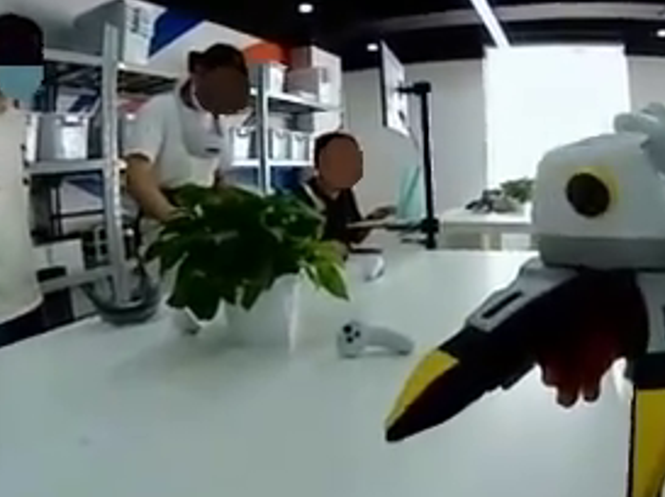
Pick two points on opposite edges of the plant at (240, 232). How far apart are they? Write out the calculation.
True size: about 21.0 cm
Opposite edges: (233, 187), (252, 305)
Apparent size = sqrt((252 - 233)^2 + (305 - 187)^2) = 120 px
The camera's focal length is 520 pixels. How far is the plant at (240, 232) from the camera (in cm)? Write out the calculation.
Distance from the camera = focal length * true size / apparent size = 520 * 21.0 / 120 = 91.0 cm
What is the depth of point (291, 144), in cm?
419.8
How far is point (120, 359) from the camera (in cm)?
83.8
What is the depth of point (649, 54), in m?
4.870
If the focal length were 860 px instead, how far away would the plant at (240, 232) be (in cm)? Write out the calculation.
Distance from the camera = focal length * true size / apparent size = 860 * 21.0 / 120 = 150.5 cm
